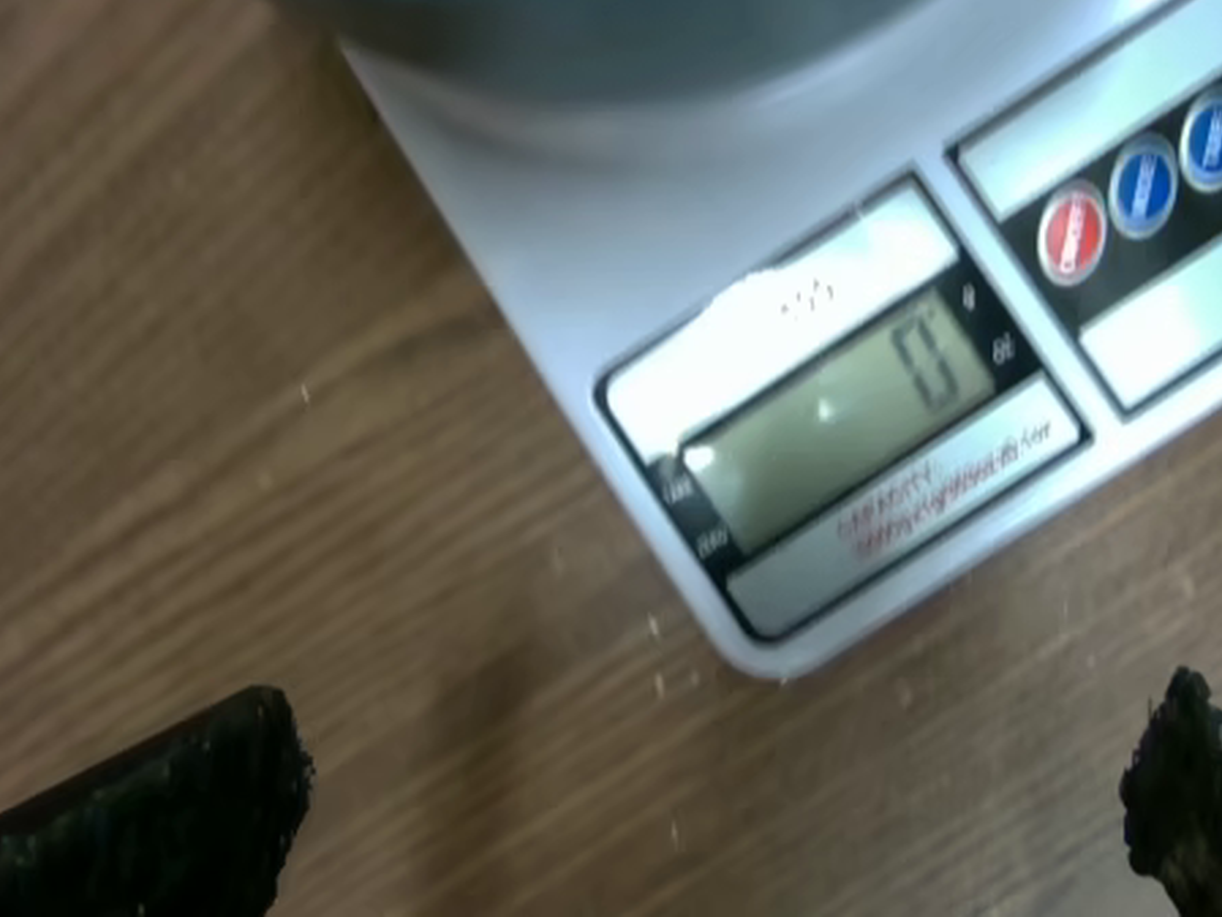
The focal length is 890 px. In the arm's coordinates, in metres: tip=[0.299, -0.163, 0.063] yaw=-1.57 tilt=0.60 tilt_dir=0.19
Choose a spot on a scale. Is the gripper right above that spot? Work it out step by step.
Scale: pixel (885, 281)
Where the gripper would land: (773, 670)
Offset right in the picture ≈ 0.020 m
Offset up in the picture ≈ 0.066 m
Picture right, in the arm's axes = (cos(yaw), sin(yaw)) = (cos(-1.57), sin(-1.57)) = (0.001, -1.000)
Picture up, in the arm's axes = (-sin(yaw), cos(yaw)) = (1.000, 0.001)
Move = offset right × picture right + offset up × picture up = 0.020 × (0.001, -1.000) + 0.066 × (1.000, 0.001) = (0.066, -0.020) m
Target = tip + move = (0.299, -0.163) + (0.066, -0.020) = (0.365, -0.183) m
Length of the move = √(0.066² + (-0.020)²) = 0.069 m
Lined up (within 0.02 m)? 0.069 ≥ 0.02, so no
